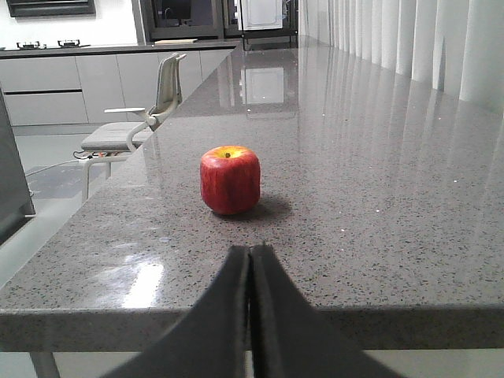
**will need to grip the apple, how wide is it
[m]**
0.059 m.

